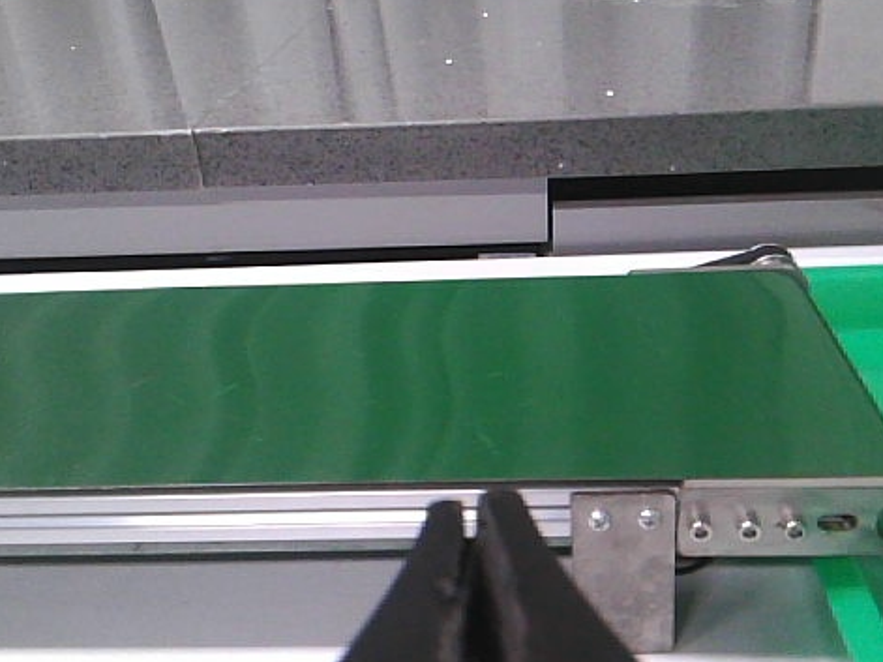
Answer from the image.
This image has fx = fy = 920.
To center on the metal bracket, the arm must translate right.
